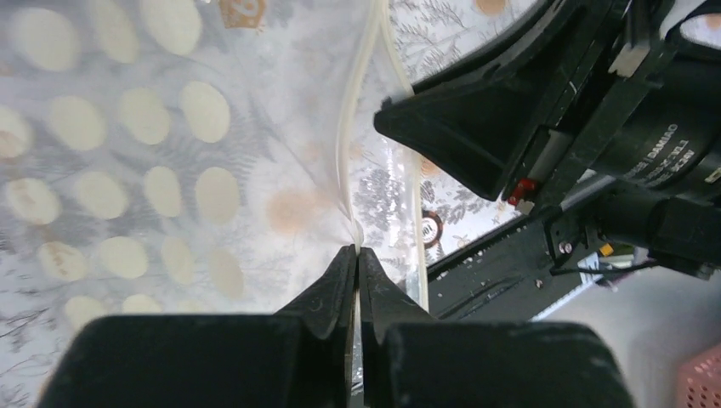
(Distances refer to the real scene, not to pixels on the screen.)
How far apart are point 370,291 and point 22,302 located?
30.2cm

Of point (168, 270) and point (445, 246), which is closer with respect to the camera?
point (168, 270)

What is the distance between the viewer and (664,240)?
36.4 centimetres

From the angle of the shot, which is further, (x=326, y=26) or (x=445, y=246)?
(x=445, y=246)

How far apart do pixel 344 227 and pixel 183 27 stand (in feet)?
0.673

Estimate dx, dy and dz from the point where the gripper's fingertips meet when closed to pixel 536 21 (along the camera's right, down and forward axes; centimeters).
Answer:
(7.5, -9.7, 0.3)

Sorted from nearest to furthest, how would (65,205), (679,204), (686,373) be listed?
(65,205) → (679,204) → (686,373)

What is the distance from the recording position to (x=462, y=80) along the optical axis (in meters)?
0.169

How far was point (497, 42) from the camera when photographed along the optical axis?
16.9 centimetres

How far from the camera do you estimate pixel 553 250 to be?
435 millimetres

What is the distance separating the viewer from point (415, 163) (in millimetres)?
357

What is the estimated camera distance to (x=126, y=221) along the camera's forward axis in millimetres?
277

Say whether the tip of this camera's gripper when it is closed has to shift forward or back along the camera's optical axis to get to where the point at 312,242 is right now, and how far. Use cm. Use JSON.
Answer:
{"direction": "forward", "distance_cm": 18.4}

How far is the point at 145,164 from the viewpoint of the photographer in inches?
10.83

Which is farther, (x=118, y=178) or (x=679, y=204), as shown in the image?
(x=679, y=204)

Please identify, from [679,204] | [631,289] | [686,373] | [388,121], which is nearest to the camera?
[388,121]

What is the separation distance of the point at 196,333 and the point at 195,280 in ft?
0.984

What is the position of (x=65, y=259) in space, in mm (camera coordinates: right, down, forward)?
(-220, 38, 267)

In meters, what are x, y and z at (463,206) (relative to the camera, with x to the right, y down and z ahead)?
(0.107, -0.002, 0.387)

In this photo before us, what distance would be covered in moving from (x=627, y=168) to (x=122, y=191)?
1.030 ft

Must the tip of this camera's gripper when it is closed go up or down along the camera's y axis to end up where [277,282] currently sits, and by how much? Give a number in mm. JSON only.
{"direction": "down", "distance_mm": 48}

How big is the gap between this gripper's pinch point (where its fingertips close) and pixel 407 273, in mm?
236

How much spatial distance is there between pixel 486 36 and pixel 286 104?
21.4 centimetres

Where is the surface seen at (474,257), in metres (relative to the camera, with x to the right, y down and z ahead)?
(0.123, 0.055, 0.403)

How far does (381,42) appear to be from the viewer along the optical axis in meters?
0.322

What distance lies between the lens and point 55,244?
0.864 feet

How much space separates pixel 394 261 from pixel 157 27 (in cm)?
28.0
